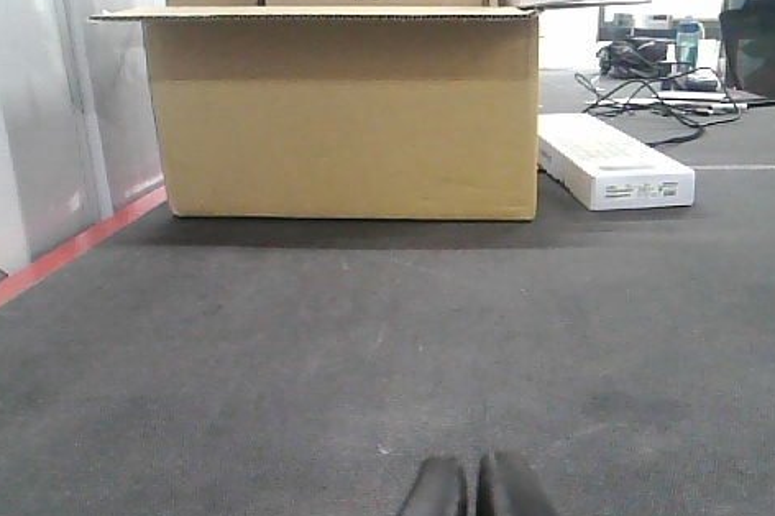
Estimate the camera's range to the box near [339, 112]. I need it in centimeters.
Close to 92.6 centimeters.
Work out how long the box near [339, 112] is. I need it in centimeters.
It's about 43.6 centimeters long.
